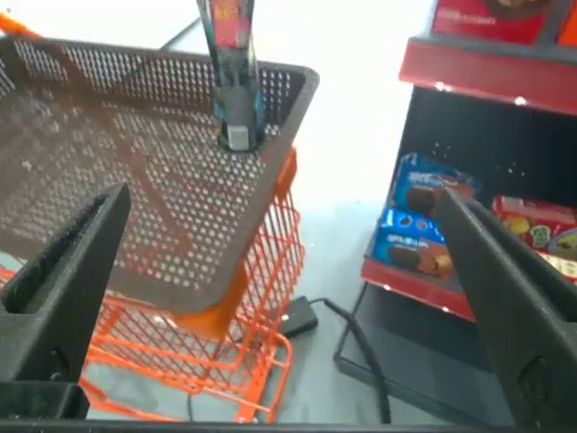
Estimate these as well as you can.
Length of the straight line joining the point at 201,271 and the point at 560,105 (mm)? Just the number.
379
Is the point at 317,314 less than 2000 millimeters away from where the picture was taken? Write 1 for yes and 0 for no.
1
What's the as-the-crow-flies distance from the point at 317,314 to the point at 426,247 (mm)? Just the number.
528
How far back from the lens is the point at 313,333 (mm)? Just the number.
1070
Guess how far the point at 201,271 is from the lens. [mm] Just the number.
382
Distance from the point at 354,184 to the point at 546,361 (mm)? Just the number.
1376
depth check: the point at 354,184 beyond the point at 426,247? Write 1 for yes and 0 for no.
1
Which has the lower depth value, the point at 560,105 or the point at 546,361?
point at 546,361
